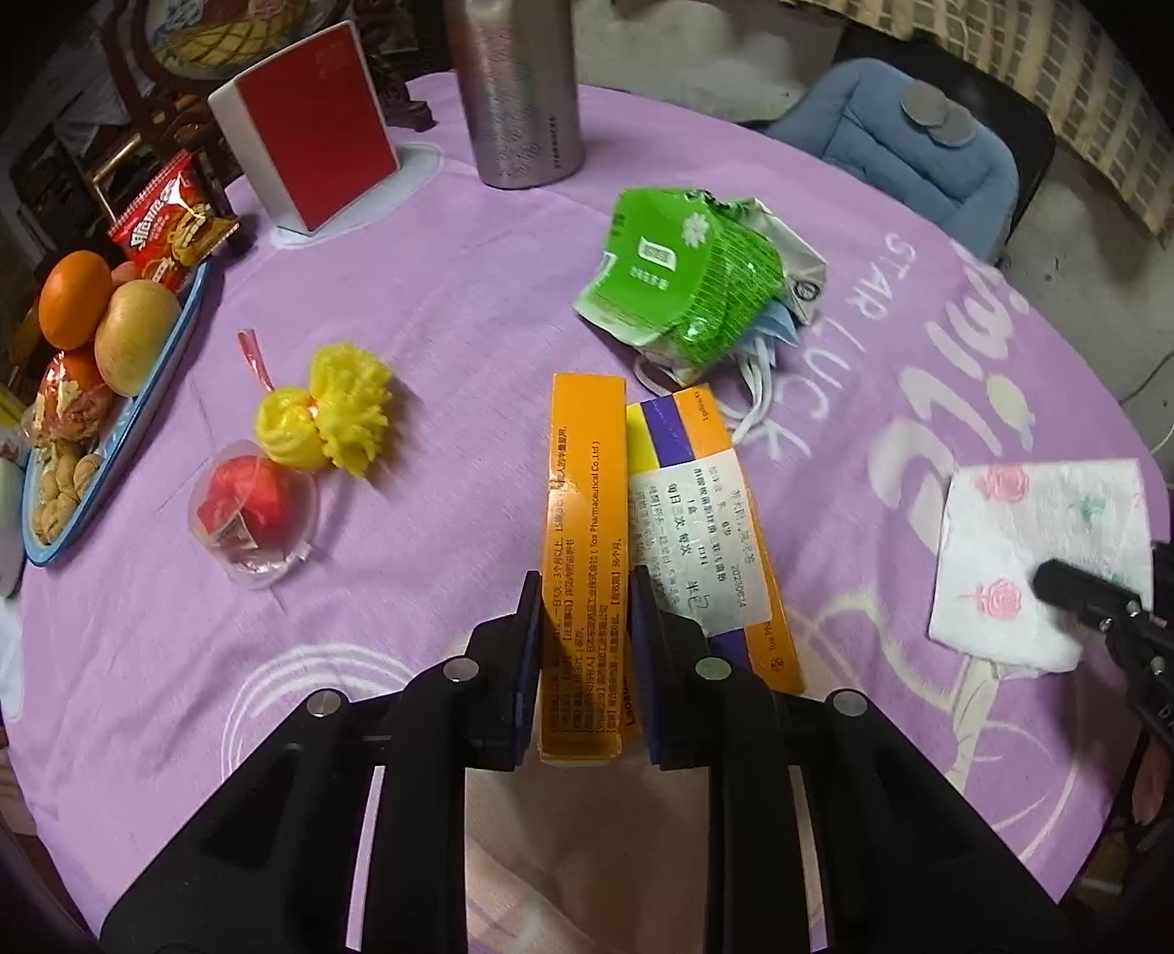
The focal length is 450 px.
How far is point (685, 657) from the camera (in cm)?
8.4
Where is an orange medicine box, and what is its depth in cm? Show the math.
Position in the image: (585, 555)
Endpoints: (543, 566), (627, 569)
Span in pixels = √((627 − 543)² + (569 − 566)²) = 84 px
Physical span ≈ 2.1 cm
Depth = focal length × physical span / span in pixels = 450 × 2.1 / 84 = 11.2 cm
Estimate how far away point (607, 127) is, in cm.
27.5
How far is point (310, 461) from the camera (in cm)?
13.9
